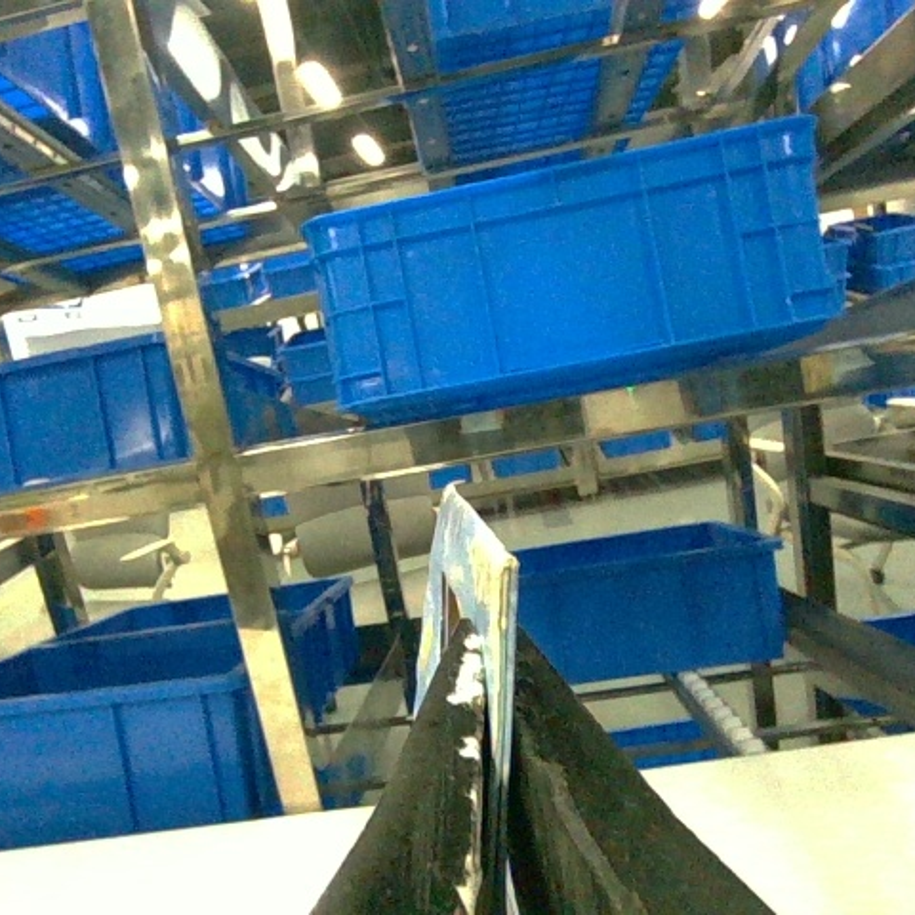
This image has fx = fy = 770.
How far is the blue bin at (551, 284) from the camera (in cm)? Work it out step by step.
Real span ≈ 37.9 cm
Edges: (329, 331), (814, 229)
Span in pixels = √((814 − 329)² + (331 − 229)²) = 496 px
Depth = focal length × real span / span in pixels = 770 × 37.9 / 496 = 58.8 cm
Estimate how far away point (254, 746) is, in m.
0.785
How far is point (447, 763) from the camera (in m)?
0.071
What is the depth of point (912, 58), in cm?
78.9
